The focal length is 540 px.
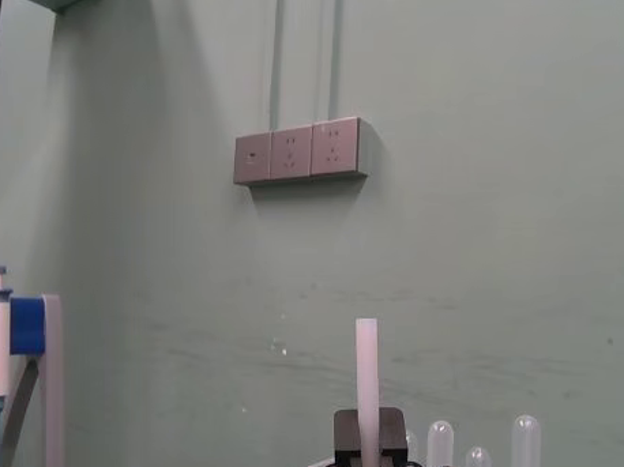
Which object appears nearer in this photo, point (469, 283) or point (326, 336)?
point (469, 283)

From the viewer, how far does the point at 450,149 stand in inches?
30.05

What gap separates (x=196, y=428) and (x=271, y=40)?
0.738m

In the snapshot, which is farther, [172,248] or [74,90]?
[74,90]

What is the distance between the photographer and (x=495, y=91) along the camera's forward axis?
73.4 centimetres

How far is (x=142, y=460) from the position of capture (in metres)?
1.084

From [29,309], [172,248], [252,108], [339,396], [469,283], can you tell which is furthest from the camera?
[172,248]

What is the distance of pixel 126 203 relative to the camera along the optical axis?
1228 mm

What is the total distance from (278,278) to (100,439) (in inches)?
23.71

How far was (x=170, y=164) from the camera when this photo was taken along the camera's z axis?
1.146 meters

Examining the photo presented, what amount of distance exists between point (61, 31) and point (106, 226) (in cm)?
64.3

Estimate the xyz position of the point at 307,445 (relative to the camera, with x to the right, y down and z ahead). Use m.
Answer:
(-0.007, 0.337, 0.848)

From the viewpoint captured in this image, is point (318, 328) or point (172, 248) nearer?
point (318, 328)

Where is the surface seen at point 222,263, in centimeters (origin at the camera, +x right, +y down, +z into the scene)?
(-16.6, 5.6, 101.3)

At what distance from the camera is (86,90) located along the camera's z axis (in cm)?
139.5

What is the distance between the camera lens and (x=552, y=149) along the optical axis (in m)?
0.677

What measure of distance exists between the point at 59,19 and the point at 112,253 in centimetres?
76.6

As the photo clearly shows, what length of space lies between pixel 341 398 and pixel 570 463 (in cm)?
33.1

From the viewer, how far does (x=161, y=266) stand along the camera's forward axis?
1123mm

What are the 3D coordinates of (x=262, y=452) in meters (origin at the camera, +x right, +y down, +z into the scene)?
(-0.083, 0.369, 0.902)

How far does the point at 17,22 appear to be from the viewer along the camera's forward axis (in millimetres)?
1705

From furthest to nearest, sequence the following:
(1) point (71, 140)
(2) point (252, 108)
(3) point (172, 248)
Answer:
(1) point (71, 140)
(3) point (172, 248)
(2) point (252, 108)

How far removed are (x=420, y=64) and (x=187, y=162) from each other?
1.742 feet
